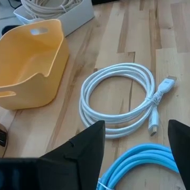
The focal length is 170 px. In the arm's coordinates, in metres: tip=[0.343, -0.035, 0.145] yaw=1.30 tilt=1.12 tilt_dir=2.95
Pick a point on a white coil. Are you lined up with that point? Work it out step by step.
White coil: pixel (119, 97)
Spot straight below the gripper: (148, 189)
Error right in the picture ≈ -0.035 m
Error up in the picture ≈ 0.149 m
Picture right, in the arm's axes = (cos(yaw), sin(yaw)) = (cos(1.30), sin(1.30)) = (0.267, 0.964)
Picture up, in the arm's axes = (-sin(yaw), cos(yaw)) = (-0.964, 0.267)
Move = error right × picture right + error up × picture up = -0.035 × (0.267, 0.964) + 0.149 × (-0.964, 0.267) = (-0.153, 0.006) m
New position = tip + move = (0.343, -0.035) + (-0.153, 0.006) = (0.190, -0.029) m
Length of the move = √((-0.153)² + 0.006²) = 0.153 m
Lined up (within 0.02 m)? 0.153 ≥ 0.02, so no
